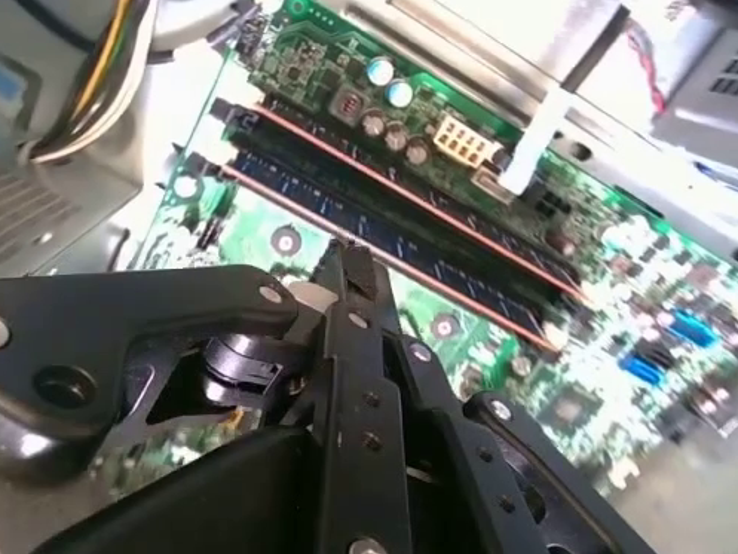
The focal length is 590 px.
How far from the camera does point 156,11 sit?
0.204 metres

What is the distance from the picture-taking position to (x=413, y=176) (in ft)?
0.699

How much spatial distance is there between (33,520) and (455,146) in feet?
0.590

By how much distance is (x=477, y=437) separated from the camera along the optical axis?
0.309 ft

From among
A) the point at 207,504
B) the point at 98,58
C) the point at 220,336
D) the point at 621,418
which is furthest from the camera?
the point at 621,418

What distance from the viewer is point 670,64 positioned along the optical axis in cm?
22.5

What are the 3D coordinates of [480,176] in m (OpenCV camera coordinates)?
(0.040, -0.036, 0.215)

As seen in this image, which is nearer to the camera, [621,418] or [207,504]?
[207,504]

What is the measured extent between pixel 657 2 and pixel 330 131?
10.8 cm

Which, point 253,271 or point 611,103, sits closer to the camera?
point 253,271

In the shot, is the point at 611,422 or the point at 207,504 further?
the point at 611,422

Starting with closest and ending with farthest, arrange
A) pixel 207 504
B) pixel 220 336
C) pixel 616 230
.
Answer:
pixel 207 504, pixel 220 336, pixel 616 230

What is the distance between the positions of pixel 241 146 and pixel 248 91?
0.021 meters

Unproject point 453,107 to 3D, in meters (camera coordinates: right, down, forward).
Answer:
(0.030, -0.060, 0.212)

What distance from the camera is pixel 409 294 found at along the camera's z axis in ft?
0.788

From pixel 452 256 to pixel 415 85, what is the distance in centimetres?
6.5

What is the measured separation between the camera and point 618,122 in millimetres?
231

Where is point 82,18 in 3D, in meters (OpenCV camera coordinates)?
(-0.102, -0.092, 0.205)

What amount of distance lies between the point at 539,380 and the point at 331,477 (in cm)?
20.6

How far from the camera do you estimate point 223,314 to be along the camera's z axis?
97 millimetres

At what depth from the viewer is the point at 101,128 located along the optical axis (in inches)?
8.00

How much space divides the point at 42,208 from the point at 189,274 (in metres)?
0.105

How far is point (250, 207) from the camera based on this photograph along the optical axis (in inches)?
8.85
